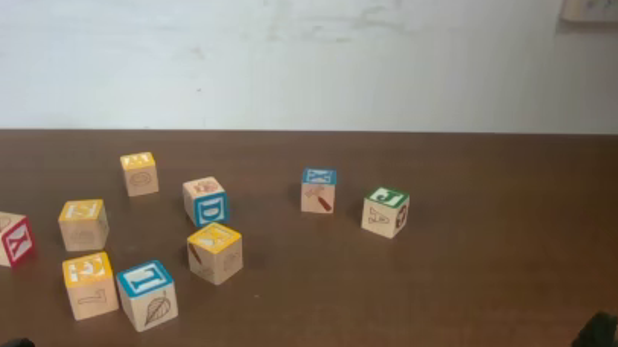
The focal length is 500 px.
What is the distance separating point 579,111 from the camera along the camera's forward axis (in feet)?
2.10

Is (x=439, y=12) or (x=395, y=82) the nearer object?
(x=439, y=12)

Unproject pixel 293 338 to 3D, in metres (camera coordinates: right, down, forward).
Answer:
(-0.011, 0.109, 0.322)

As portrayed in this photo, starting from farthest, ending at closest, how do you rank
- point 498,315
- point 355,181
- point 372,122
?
1. point 372,122
2. point 355,181
3. point 498,315

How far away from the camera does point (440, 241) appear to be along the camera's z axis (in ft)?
1.41

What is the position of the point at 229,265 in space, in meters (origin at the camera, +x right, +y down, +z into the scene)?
(-0.060, 0.069, 0.367)

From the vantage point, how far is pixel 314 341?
32.1 cm

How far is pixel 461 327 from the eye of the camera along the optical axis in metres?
0.34

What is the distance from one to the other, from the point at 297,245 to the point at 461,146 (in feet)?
0.94

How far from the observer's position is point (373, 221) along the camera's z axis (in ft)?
1.42

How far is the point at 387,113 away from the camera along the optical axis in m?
0.63

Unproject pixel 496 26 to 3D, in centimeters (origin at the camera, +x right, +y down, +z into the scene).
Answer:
(21.5, -16.8, 58.3)

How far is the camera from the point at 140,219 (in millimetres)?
438

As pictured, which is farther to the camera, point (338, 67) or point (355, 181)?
point (338, 67)

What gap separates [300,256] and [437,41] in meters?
0.33

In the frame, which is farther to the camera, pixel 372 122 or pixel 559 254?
pixel 372 122

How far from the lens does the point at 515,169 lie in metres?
0.56

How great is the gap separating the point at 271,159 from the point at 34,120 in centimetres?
31.1

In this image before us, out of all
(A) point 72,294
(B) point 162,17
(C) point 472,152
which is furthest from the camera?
(C) point 472,152

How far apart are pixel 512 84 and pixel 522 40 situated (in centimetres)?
5.3

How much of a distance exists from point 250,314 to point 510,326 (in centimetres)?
17.9

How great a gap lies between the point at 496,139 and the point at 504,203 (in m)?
0.16

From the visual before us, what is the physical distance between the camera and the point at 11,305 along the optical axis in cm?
33.5
